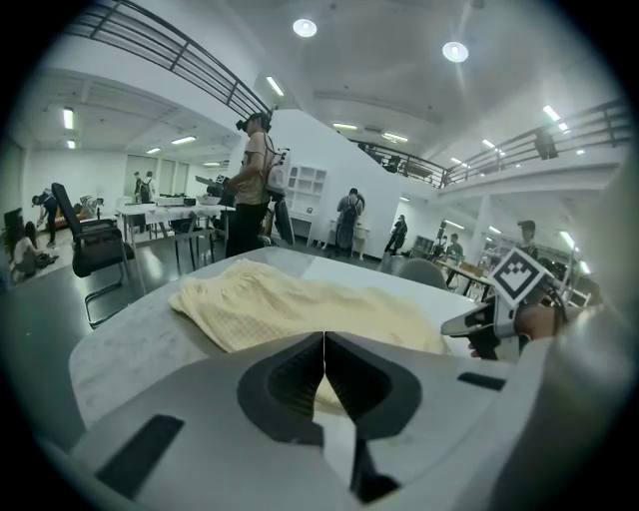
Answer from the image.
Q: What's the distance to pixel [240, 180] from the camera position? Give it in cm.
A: 97 cm
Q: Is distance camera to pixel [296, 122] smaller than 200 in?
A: yes
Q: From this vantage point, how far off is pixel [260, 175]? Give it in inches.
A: 40 in
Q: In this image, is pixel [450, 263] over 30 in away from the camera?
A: yes
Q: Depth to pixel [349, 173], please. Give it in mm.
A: 3378 mm
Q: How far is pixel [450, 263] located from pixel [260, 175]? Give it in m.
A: 2.16 m
